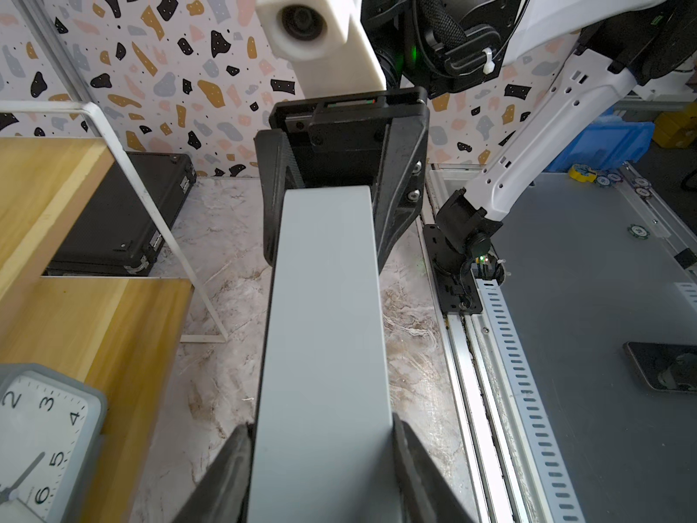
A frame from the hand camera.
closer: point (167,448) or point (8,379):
Point (8,379).
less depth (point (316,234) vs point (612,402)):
Point (316,234).
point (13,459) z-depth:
16.9 cm.
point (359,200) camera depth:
13.1 cm.
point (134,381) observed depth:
26.6 cm.
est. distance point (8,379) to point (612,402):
69.2 cm.
